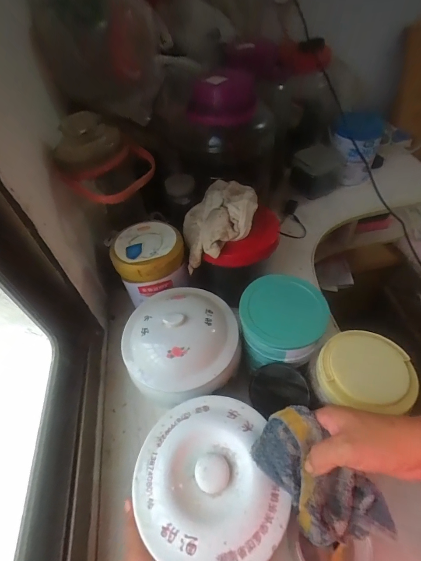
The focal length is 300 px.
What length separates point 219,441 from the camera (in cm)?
35.9

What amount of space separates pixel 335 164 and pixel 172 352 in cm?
68.2

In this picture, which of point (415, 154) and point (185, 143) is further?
point (415, 154)

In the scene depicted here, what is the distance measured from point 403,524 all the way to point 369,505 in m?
0.20

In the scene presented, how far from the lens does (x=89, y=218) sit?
60.1cm

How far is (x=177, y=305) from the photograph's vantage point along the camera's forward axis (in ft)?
1.49

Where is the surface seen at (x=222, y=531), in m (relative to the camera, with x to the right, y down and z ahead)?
(0.012, 0.251, 0.301)

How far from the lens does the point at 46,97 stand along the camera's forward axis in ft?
1.79

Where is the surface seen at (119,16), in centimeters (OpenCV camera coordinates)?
(-16.0, -46.6, 52.9)

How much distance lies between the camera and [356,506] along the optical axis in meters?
0.29

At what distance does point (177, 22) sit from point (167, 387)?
788 millimetres

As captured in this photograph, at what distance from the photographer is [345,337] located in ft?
1.34

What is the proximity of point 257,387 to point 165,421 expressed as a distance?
0.13m

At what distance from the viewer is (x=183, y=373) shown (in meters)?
0.42

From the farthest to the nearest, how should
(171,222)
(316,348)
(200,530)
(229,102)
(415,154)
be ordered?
(415,154), (171,222), (229,102), (316,348), (200,530)

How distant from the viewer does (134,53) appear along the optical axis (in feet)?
1.90

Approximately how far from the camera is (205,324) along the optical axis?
441 mm

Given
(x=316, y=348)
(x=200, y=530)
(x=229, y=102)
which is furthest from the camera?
(x=229, y=102)

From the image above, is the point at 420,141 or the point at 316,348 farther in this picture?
the point at 420,141

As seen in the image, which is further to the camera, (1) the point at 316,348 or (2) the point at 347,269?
(2) the point at 347,269

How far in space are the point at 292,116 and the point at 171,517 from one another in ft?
2.84

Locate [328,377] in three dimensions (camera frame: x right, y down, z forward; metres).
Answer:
(0.149, 0.123, 0.379)

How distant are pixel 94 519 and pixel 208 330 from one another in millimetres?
319
